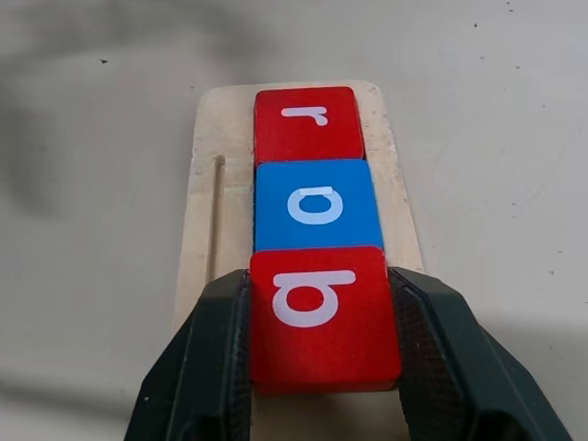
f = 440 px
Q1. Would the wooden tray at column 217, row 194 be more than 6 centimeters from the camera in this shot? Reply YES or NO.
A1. YES

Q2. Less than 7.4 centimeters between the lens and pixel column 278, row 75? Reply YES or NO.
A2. NO

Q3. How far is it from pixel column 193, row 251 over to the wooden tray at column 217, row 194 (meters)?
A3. Somewhere around 0.019 meters.

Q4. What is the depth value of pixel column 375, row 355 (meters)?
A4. About 0.083 meters from the camera.

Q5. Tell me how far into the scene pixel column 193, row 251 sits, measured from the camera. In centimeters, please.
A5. 11.3 centimeters or so.

